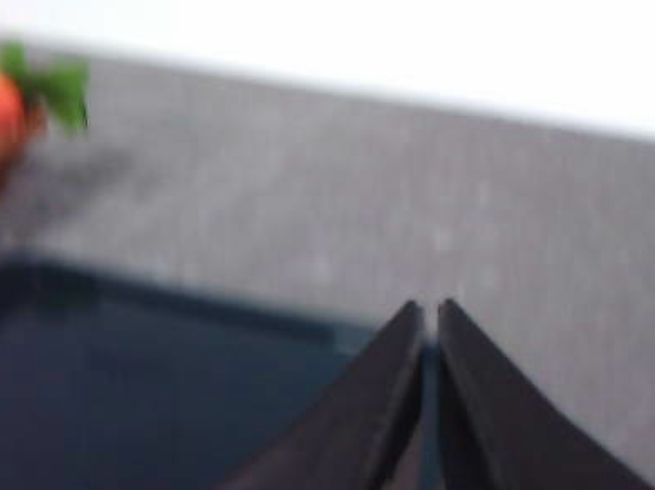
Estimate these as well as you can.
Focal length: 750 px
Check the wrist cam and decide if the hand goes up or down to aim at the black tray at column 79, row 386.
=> down
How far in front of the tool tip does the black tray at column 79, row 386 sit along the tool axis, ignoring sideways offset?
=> 17 cm
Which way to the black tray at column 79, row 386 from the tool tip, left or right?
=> left
